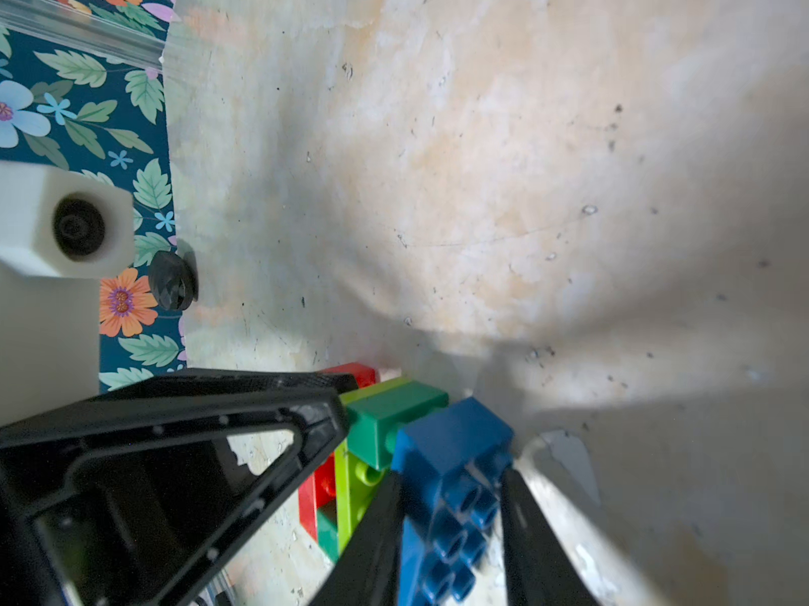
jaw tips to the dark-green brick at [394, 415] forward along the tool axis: 20 mm
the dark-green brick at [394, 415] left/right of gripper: left
